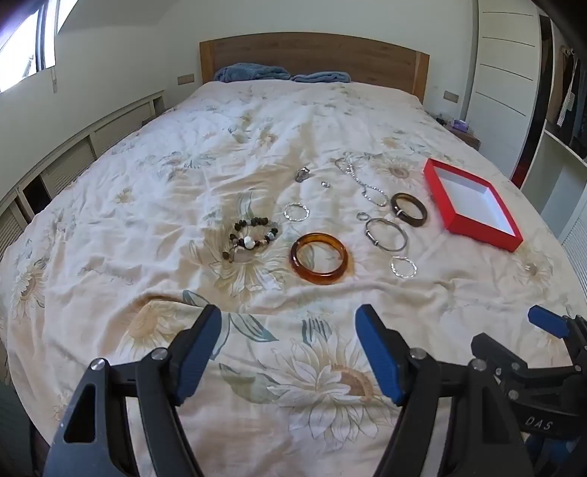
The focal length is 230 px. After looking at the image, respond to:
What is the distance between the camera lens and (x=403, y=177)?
1.495 ft

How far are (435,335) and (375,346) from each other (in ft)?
0.628

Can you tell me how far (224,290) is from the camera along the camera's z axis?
253 millimetres

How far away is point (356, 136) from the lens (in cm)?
63.2

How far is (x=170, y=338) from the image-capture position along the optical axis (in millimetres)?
179

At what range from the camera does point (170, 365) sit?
63mm

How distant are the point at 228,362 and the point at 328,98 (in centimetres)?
121.9

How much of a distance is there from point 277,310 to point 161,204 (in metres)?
0.272

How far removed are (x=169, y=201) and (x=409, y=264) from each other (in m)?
0.392

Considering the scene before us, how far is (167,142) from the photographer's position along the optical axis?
25.30 inches

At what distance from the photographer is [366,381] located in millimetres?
168

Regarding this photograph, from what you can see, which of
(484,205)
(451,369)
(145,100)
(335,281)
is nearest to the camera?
(451,369)

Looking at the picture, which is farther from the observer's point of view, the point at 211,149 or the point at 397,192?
the point at 211,149

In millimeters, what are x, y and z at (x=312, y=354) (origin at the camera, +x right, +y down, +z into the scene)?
(18, 109, 197)

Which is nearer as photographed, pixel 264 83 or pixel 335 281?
pixel 335 281

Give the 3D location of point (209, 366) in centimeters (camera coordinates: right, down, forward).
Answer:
(-7.3, 11.1, 16.8)

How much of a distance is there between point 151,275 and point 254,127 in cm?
58.7

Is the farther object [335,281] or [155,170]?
[155,170]

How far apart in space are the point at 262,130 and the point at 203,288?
21.54 inches

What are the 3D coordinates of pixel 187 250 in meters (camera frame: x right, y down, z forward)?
(-0.132, 0.015, 0.266)

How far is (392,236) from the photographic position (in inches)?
13.12

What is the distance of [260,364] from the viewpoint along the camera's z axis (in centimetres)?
18.6

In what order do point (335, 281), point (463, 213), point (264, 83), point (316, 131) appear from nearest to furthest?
point (335, 281) → point (463, 213) → point (316, 131) → point (264, 83)
